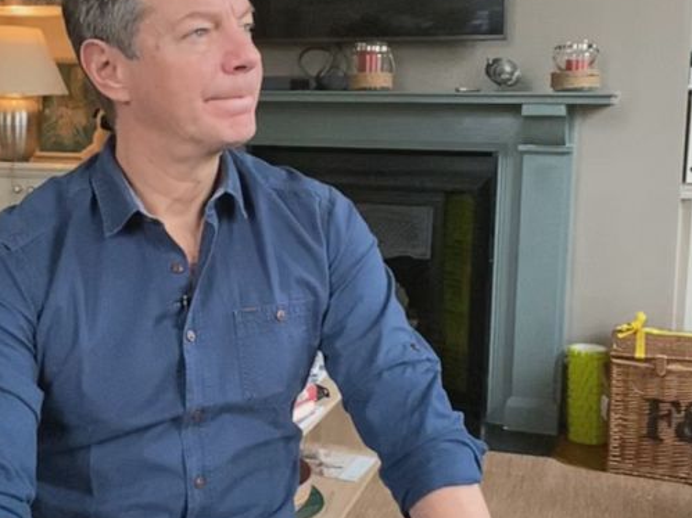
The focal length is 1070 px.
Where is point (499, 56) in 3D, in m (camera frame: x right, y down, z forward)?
(0.48, -0.64, 3.42)

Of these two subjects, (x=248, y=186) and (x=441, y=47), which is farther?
(x=441, y=47)

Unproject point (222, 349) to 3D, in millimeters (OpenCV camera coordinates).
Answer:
(-132, 97, 1129)

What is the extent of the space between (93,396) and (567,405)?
255 cm

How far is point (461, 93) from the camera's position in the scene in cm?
327

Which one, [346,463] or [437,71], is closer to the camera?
[346,463]

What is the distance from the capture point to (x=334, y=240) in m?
1.22

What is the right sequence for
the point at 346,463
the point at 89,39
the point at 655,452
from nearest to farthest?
the point at 89,39
the point at 346,463
the point at 655,452

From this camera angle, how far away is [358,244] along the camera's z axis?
124cm

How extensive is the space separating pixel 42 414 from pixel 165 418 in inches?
5.0

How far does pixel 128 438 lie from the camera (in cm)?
110

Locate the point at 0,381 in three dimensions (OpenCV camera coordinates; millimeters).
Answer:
(-327, 117, 989)

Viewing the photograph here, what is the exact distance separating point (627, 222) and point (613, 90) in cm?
41

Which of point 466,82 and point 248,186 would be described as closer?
point 248,186

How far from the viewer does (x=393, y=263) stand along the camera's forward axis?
3641mm

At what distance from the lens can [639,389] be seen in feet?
10.0

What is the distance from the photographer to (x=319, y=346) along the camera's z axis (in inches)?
48.5

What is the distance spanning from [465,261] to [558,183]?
411 mm

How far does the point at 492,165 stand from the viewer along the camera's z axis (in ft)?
11.1

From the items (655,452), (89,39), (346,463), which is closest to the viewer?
(89,39)

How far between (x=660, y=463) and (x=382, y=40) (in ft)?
5.05

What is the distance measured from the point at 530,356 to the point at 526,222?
426 millimetres

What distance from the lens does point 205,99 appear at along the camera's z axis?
1.11 m
